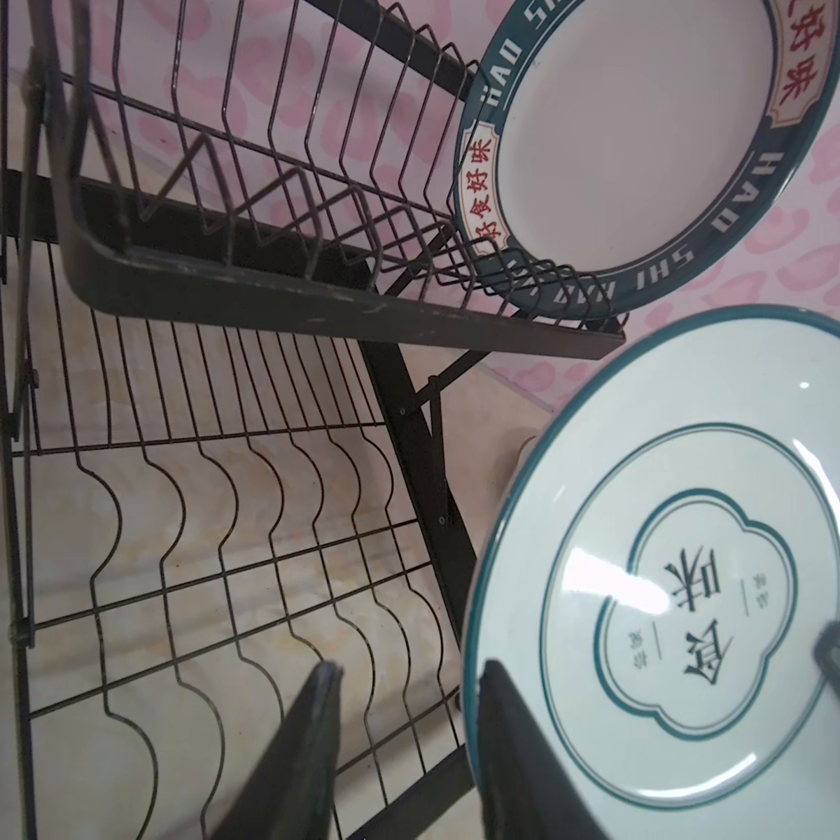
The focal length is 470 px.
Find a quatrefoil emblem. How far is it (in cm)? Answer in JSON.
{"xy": [712, 582], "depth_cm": 16.4}
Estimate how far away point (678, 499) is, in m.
0.152
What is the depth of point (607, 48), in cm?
24.9
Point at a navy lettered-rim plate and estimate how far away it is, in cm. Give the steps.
Position in the image: (645, 145)
Endpoints: (455, 159), (802, 159)
Span in the image = 802 − 455 = 347 px
Physical span ≈ 18.7 cm
Depth = focal length × physical span ÷ span in the image = 470 × 18.7 ÷ 347 = 25.3 cm
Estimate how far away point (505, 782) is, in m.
0.071
